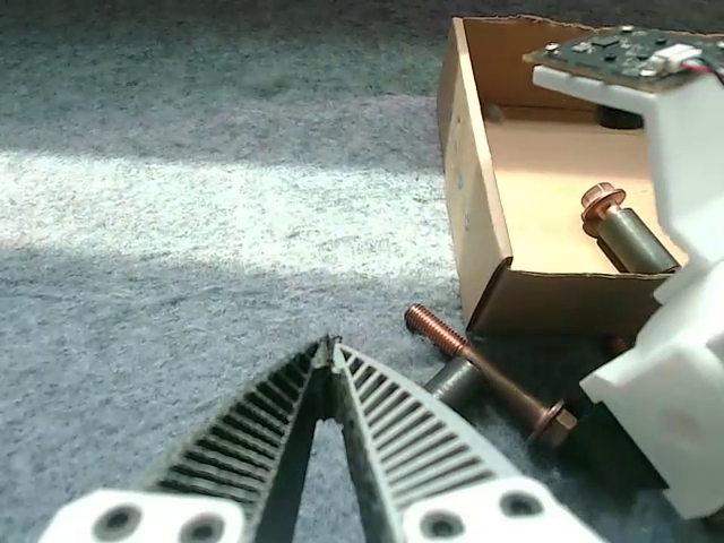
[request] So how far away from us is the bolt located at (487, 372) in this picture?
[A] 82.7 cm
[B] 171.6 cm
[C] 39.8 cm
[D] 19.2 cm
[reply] [D] 19.2 cm
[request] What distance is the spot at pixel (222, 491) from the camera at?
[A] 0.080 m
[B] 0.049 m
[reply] [A] 0.080 m
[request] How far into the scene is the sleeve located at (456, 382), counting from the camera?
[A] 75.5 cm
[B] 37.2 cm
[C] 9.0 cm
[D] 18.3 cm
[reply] [D] 18.3 cm
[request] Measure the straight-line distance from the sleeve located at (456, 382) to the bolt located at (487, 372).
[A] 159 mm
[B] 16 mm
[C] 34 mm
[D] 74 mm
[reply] [B] 16 mm
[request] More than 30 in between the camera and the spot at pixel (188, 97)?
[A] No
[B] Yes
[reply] [A] No
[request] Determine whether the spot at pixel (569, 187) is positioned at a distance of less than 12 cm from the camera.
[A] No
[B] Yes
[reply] [A] No
